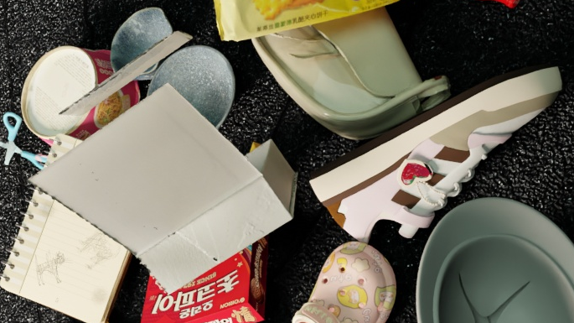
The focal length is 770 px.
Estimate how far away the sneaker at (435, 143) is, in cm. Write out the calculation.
Edges: (321, 204), (561, 74)
True size parallel to the image plane: about 29.7 cm
Size in pixels = sqrt((561 - 321)^2 + (204 - 74)^2) = 273 px
Depth = focal length * true size / size in pixels = 770 * 29.7 / 273 = 83.8 cm
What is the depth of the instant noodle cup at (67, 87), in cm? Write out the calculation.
Edges: (21, 95), (140, 95)
True size parallel to the image plane: about 17.3 cm
Size in pixels = 140 - 21 = 119 px
Depth = focal length * true size / size in pixels = 770 * 17.3 / 119 = 111.9 cm
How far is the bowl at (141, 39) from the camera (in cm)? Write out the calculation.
Edges: (164, 13), (136, 79)
True size parallel to the image plane: about 10.0 cm
Size in pixels = sqrt((164 - 136)^2 + (79 - 13)^2) = 72 px
Depth = focal length * true size / size in pixels = 770 * 10.0 / 72 = 106.9 cm
